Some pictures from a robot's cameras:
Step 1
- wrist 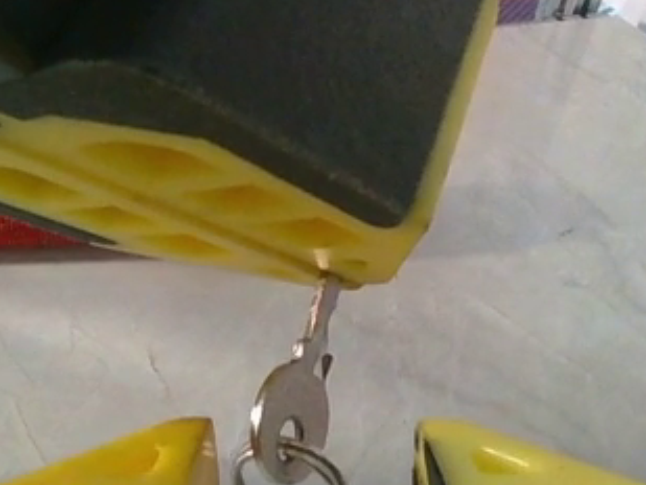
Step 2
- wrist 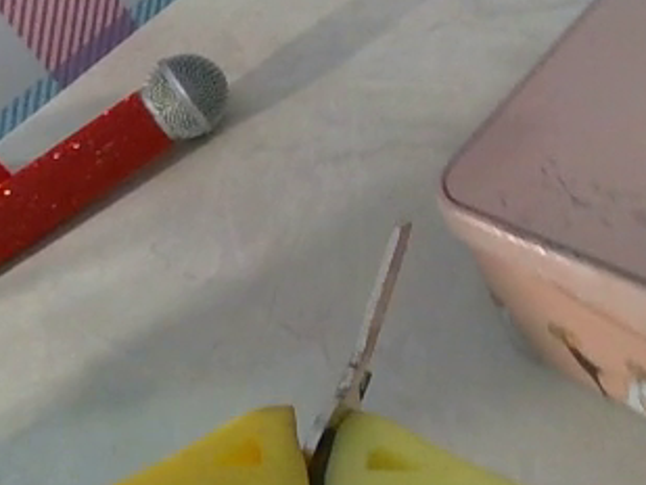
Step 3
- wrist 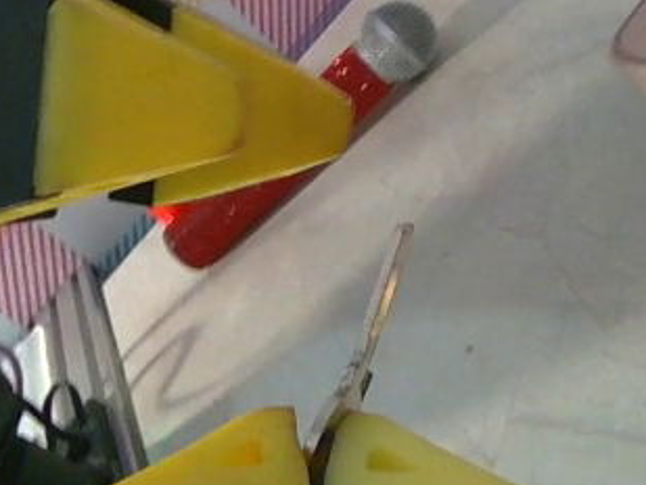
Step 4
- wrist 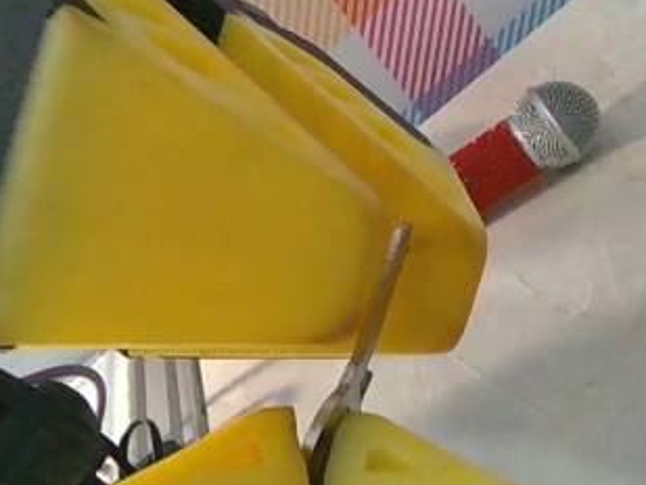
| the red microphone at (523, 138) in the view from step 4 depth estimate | 18.5in |
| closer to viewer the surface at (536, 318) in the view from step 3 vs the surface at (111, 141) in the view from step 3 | The surface at (111, 141) in the view from step 3 |
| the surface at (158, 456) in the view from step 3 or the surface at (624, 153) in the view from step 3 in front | The surface at (624, 153) in the view from step 3 |
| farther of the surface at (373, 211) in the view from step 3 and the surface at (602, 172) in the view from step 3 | The surface at (373, 211) in the view from step 3 |
